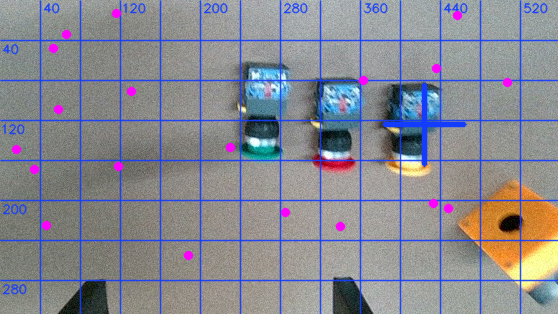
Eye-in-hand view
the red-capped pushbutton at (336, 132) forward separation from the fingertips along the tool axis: 6.6 inches.
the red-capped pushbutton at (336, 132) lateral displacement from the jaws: 3.5 inches right.
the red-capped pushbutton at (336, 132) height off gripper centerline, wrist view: 2.0 inches up.
